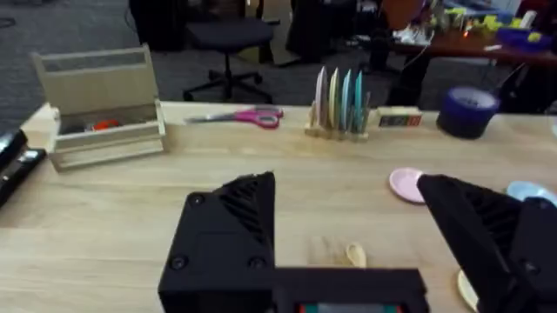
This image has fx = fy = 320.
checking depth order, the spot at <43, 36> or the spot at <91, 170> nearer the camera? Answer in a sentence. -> Of the spot at <43, 36> and the spot at <91, 170>, the one in front from the camera's view is the spot at <91, 170>.
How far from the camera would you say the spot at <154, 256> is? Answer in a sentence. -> From the viewpoint of this photo, the spot at <154, 256> is 42.1 cm away.
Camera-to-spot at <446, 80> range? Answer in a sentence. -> The scene depth at the spot at <446, 80> is 284.0 cm.
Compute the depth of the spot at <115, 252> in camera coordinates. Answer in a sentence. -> Looking through the camera, the spot at <115, 252> is about 42.3 cm away.
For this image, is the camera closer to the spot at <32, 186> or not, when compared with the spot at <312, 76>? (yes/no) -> yes
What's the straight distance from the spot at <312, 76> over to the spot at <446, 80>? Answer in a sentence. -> Measured point to point, the spot at <312, 76> and the spot at <446, 80> are 119.8 cm apart.
